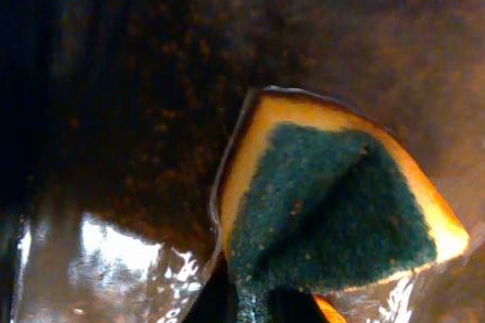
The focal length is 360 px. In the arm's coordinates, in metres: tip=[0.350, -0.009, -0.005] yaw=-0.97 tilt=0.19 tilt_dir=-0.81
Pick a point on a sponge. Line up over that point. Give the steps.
Sponge: pixel (337, 223)
Going straight down, the gripper lands at: (247, 260)
Offset right in the image ≈ 0.017 m
Offset up in the image ≈ 0.022 m
Image right, in the arm's axes = (cos(yaw), sin(yaw)) = (cos(-0.97), sin(-0.97)) = (0.565, -0.825)
Image up, in the arm's axes = (-sin(yaw), cos(yaw)) = (0.825, 0.565)
Move = offset right × image right + offset up × image up = 0.017 × (0.565, -0.825) + 0.022 × (0.825, 0.565) = (0.028, -0.002) m
New position = tip + move = (0.350, -0.009) + (0.028, -0.002) = (0.378, -0.011) m
Length of the move = √(0.028² + (-0.002)²) = 0.028 m
Lined up to begin with (within 0.02 m)? 0.028 ≥ 0.02, so no
